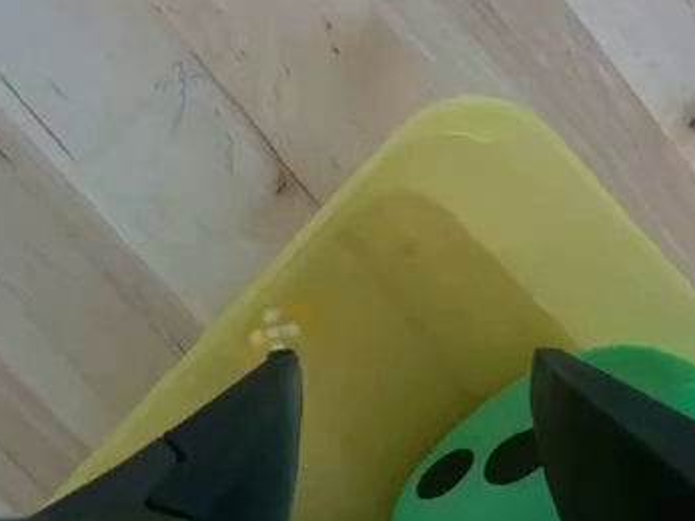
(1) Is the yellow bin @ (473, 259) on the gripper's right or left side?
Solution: Right, judging by the image.
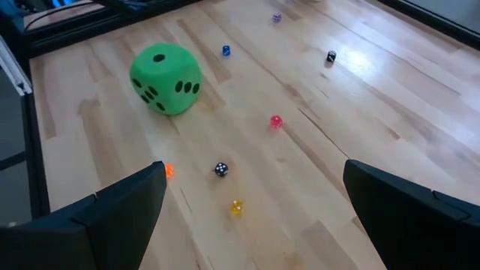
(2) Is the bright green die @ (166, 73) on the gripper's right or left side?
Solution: Left, judging by the image.
